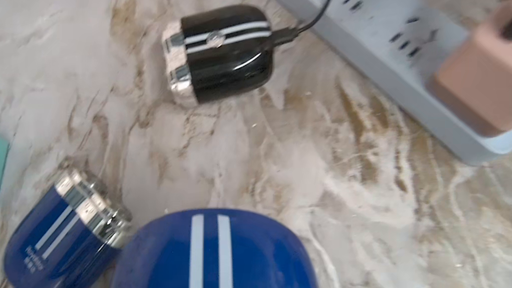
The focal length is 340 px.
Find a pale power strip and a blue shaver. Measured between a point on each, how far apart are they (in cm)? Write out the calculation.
Pale power strip: pixel (395, 36), depth ≈ 19.3 cm
Blue shaver: pixel (67, 239), depth ≈ 18.3 cm
Offset in the image plane ≈ 21.2 cm
Depth offset = 19.3 - 18.3 = 1.0 cm
Straight-line distance = √(offset in the image plane² + depth offset²) = √(21.2² + 1.0²) = 21.2 cm
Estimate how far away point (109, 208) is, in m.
0.188
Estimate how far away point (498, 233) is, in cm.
18.1
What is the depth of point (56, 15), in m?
0.273
